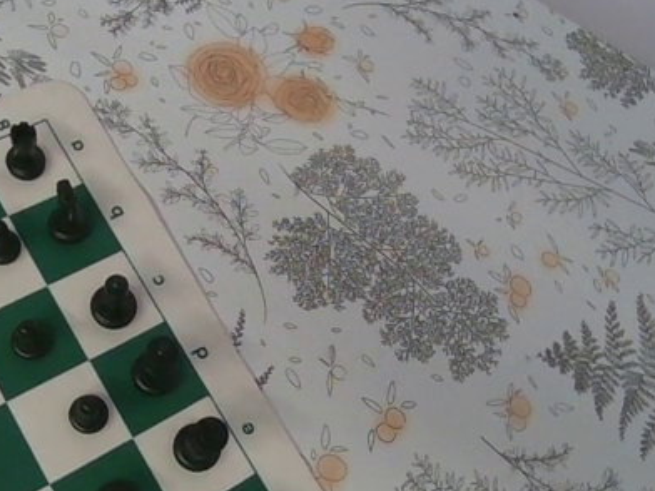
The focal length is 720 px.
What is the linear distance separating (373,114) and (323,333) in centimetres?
12.4

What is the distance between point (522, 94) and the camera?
16.47 inches

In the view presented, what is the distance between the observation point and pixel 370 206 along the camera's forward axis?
358 mm

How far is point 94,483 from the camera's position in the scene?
0.26 m

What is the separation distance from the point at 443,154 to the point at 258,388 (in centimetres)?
16.1

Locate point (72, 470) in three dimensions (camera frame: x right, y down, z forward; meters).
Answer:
(-0.099, 0.088, 0.264)

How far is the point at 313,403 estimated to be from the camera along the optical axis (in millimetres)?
308

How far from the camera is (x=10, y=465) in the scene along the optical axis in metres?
0.26

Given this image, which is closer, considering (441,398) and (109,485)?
(109,485)

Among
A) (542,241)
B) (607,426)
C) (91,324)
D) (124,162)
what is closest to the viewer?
(91,324)

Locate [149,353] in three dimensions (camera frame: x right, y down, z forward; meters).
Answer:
(-0.067, 0.040, 0.261)

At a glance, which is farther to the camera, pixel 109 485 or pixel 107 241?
pixel 107 241

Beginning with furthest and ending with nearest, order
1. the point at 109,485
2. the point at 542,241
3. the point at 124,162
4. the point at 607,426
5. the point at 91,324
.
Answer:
the point at 542,241 → the point at 607,426 → the point at 124,162 → the point at 91,324 → the point at 109,485

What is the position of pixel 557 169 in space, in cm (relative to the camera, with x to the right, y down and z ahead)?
(11.8, -3.9, 40.4)

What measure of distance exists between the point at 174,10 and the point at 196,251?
0.14 m

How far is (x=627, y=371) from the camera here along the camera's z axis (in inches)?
14.34

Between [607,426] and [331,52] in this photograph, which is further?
[331,52]

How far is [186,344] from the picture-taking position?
0.30m

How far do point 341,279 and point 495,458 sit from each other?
0.340 ft

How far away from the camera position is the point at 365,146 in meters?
0.37

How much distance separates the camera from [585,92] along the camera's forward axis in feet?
1.42

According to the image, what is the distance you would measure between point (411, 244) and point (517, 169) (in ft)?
0.26

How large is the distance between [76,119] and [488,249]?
0.21 metres
